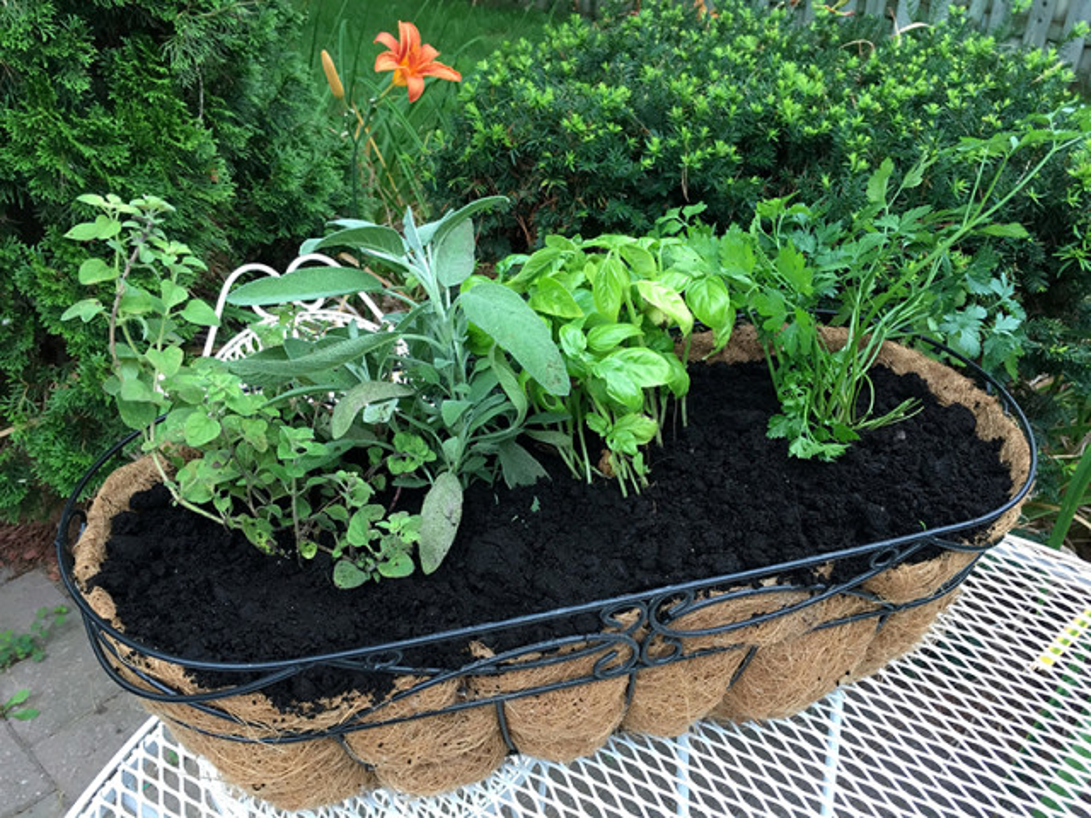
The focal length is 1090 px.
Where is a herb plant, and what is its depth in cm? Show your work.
Position in the image: (232, 413)
Edge pixels: (75, 229), (375, 576)
Apparent span = √((375 - 75)² + (576 - 229)²) = 459 px
True span ≈ 34.8 cm
Depth = focal length · true span / apparent span = 1090 · 34.8 / 459 = 82.6 cm
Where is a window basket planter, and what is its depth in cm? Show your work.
Position in the image: (563, 675)
Edge pixels: (167, 723), (1013, 518)
Apparent span = √((1013 - 167)² + (723 - 518)²) = 870 px
True span ≈ 64.5 cm
Depth = focal length · true span / apparent span = 1090 · 64.5 / 870 = 80.8 cm
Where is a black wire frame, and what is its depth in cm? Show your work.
Position in the image: (602, 651)
Edge pixels: (118, 679), (1025, 495)
Apparent span = √((1025 - 118)² + (679 - 495)²) = 925 px
True span ≈ 65.8 cm
Depth = focal length · true span / apparent span = 1090 · 65.8 / 925 = 77.5 cm
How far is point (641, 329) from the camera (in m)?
0.902
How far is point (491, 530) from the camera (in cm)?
88.2
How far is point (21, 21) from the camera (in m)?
1.177
